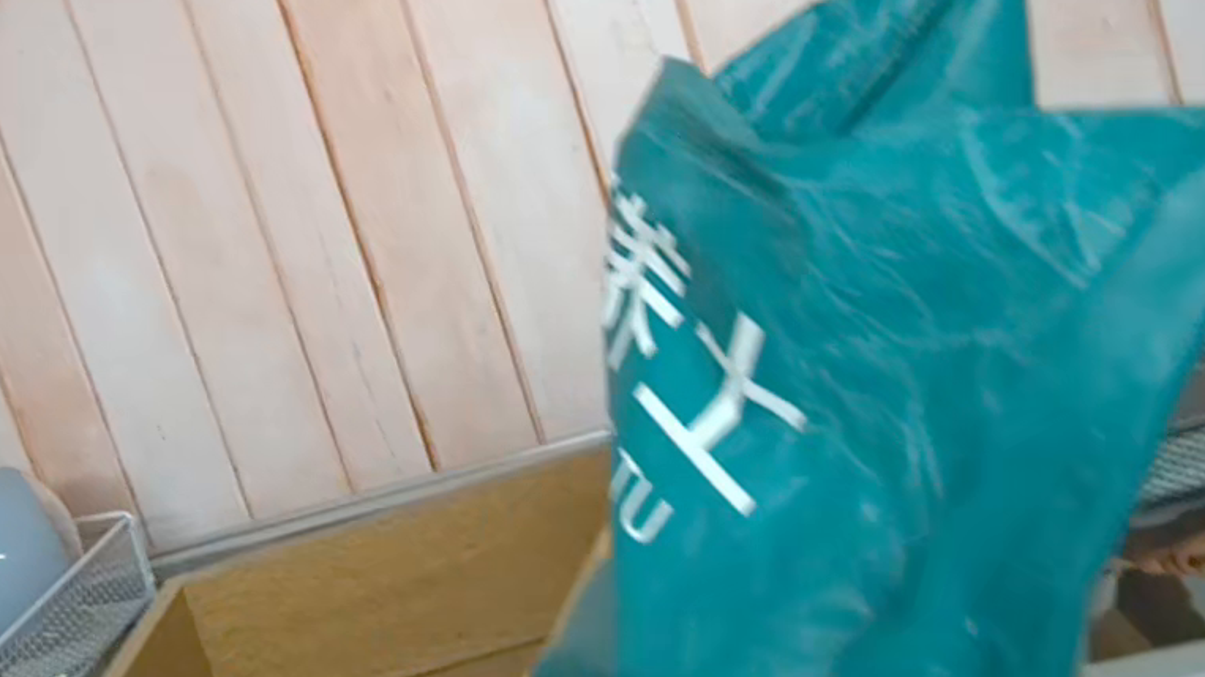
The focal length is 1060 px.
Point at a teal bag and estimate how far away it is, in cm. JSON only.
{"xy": [913, 275], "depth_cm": 15.1}
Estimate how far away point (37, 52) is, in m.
0.61
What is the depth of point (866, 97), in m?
0.22
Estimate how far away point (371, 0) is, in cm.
57.4
